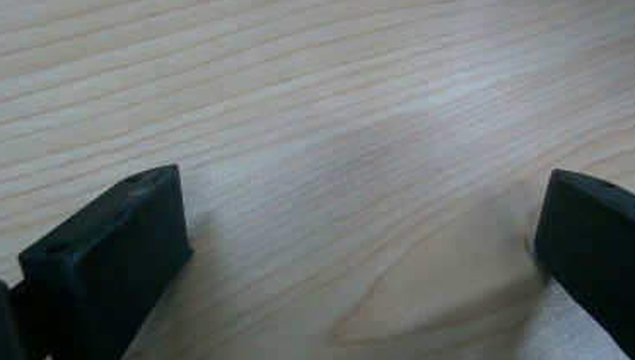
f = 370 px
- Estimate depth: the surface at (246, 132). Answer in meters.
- 0.115m from the camera.
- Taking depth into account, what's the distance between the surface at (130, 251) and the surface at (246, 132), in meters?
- ~0.056m
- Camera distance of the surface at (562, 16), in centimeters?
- It's roughly 13.2cm from the lens.
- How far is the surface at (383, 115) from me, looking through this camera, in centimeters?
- Looks like 11.6cm.
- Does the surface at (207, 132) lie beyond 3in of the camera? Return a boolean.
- True
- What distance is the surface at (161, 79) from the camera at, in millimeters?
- About 124mm from the camera.
